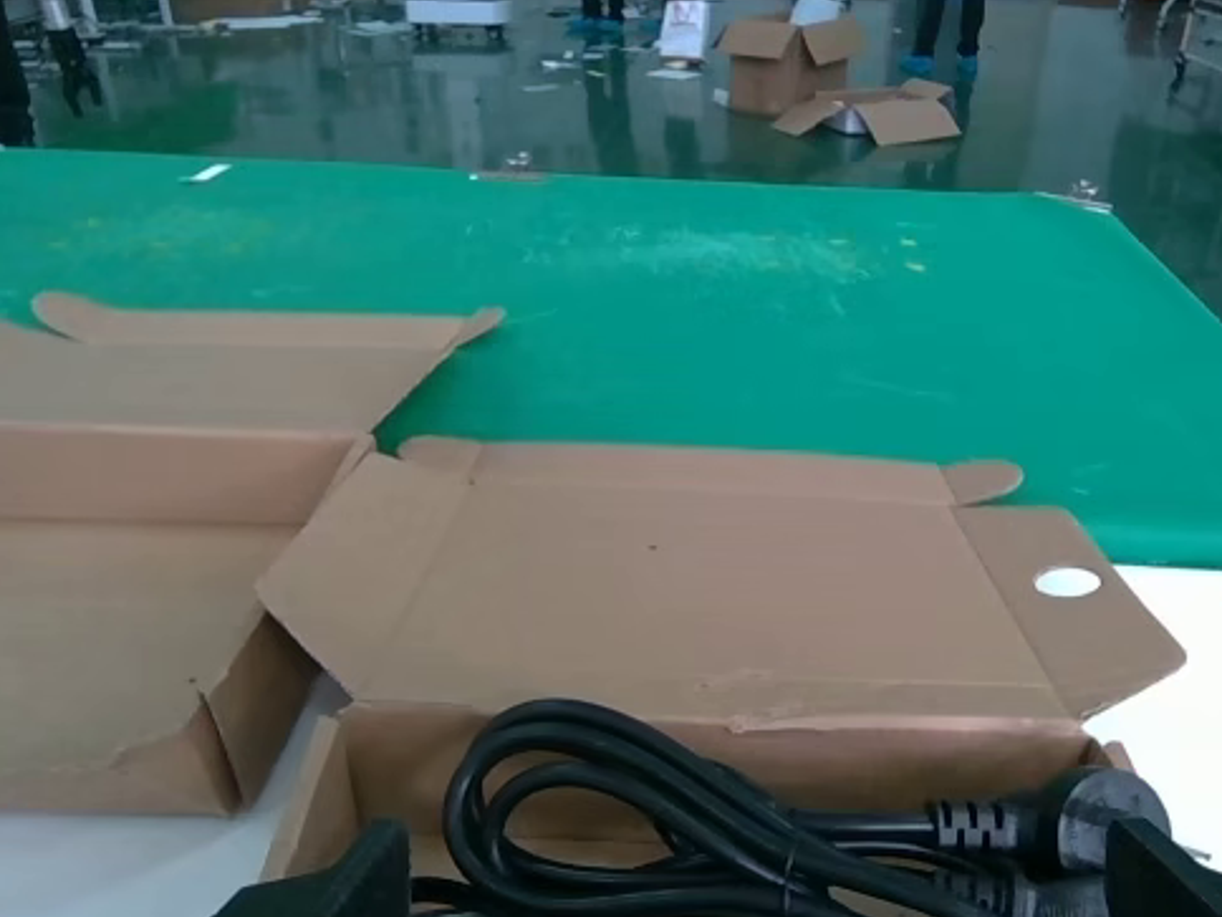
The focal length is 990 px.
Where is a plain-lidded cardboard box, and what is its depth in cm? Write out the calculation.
Pixel: (786, 64)
Edges: (791, 23), (791, 104)
Span in the image = 104 − 23 = 81 px
True span ≈ 28.5 cm
Depth = focal length × true span / span in the image = 990 × 28.5 / 81 = 348.3 cm
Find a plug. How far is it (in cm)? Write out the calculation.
Pixel: (1056, 829)
Edges: (959, 851), (1163, 801)
Span in the image = √((1163 − 959)² + (851 − 801)²) = 210 px
True span ≈ 5.7 cm
Depth = focal length × true span / span in the image = 990 × 5.7 / 210 = 26.9 cm
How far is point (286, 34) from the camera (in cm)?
557.5
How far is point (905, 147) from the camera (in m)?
3.57
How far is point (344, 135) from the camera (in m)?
3.71
